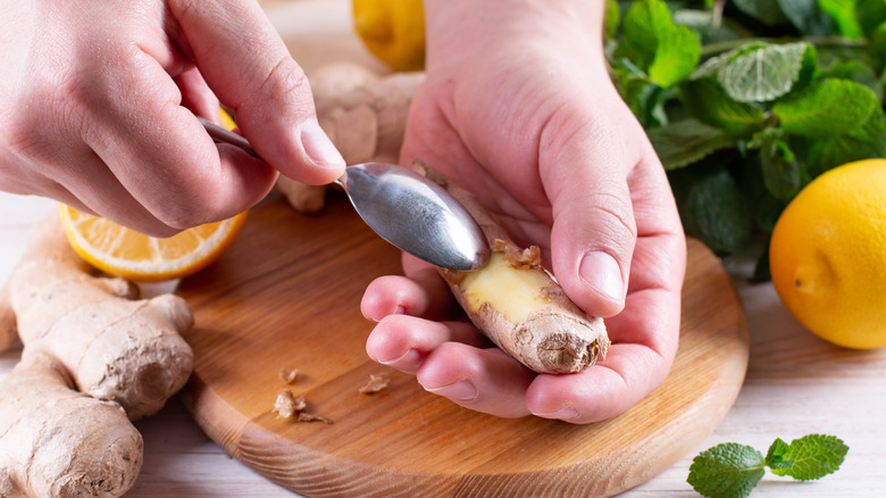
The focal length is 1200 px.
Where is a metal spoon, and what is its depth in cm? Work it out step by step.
Position in the image: (402, 209)
Endpoints: (200, 118), (489, 252)
Span in pixels = √((489 − 200)² + (252 − 118)²) = 319 px
True span ≈ 10.6 cm
Depth = focal length × true span / span in pixels = 1200 × 10.6 / 319 = 39.9 cm
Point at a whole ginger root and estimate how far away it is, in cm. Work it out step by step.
Position in the image: (356, 121)
Endpoints: (294, 207), (394, 73)
Span in pixels = √((394 − 294)² + (207 − 73)²) = 167 px
True span ≈ 7.3 cm
Depth = focal length × true span / span in pixels = 1200 × 7.3 / 167 = 52.5 cm
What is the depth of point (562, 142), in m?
0.41
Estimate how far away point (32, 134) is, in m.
0.35
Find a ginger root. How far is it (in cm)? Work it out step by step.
Position in the image: (520, 300)
Endpoints: (414, 164), (579, 371)
Span in pixels = √((579 − 414)² + (371 − 164)²) = 265 px
True span ≈ 8.2 cm
Depth = focal length × true span / span in pixels = 1200 × 8.2 / 265 = 37.1 cm
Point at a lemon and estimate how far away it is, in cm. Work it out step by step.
Position in the image: (148, 249)
Endpoints: (73, 247), (236, 235)
Span in pixels = √((236 − 73)² + (247 − 235)²) = 163 px
True span ≈ 6.3 cm
Depth = focal length × true span / span in pixels = 1200 × 6.3 / 163 = 46.4 cm
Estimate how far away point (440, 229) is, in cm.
39.3
